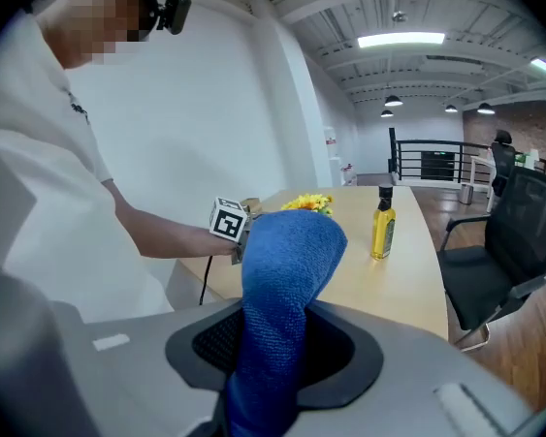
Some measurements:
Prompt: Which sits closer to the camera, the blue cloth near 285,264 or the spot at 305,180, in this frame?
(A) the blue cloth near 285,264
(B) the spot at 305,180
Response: A

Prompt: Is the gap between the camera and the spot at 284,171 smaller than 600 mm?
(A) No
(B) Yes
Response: A

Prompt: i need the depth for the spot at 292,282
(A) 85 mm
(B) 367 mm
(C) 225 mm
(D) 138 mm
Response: A

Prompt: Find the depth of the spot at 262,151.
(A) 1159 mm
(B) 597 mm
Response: A

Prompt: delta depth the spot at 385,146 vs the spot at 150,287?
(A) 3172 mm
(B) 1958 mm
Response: A

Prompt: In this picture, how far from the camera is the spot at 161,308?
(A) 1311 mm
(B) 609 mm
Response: B

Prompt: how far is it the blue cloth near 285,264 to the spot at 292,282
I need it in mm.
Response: 12 mm.

